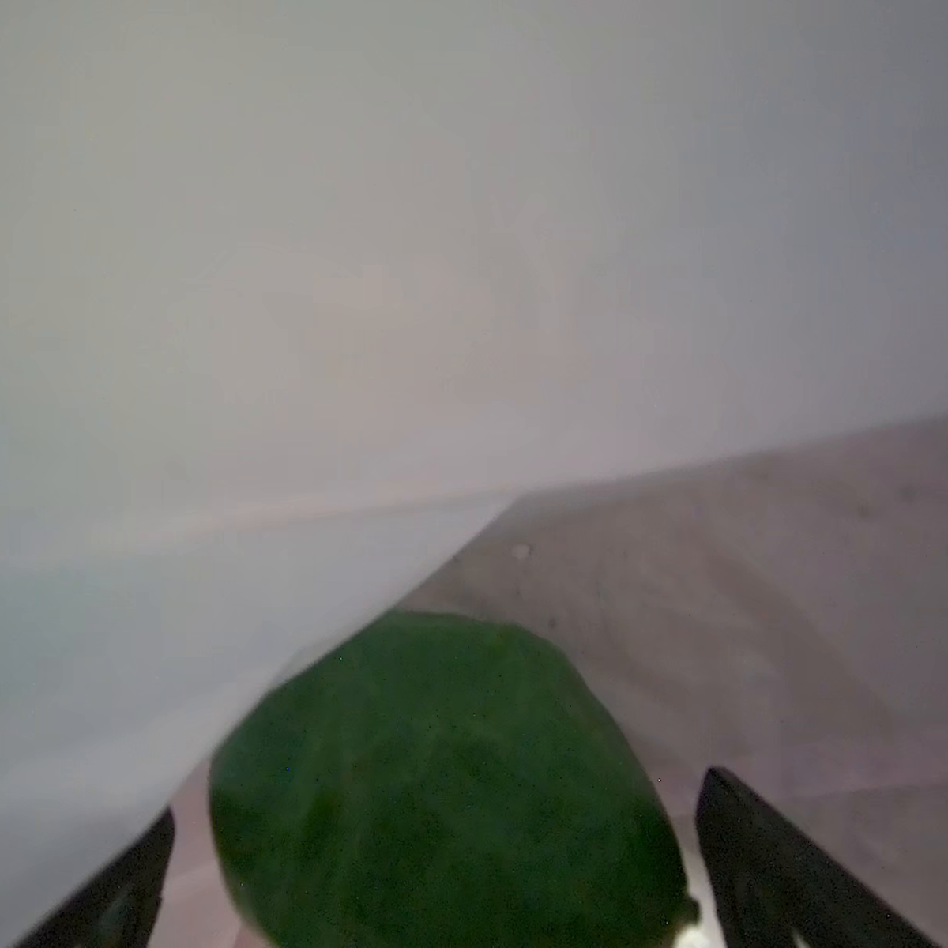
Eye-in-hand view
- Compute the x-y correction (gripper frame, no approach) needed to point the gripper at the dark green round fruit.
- 0.1 inches right, 0.4 inches up
